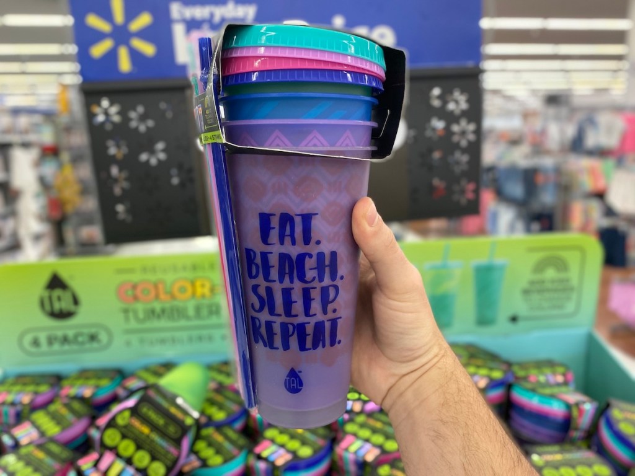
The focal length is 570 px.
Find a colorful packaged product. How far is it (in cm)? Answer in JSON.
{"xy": [550, 413], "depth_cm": 64.3}
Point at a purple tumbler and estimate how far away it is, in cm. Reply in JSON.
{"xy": [297, 238], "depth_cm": 35.9}
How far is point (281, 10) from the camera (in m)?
0.741
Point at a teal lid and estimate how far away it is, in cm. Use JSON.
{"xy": [304, 40], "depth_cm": 33.2}
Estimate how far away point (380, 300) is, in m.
0.429
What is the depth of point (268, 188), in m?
0.355
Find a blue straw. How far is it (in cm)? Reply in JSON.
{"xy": [227, 229], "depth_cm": 35.9}
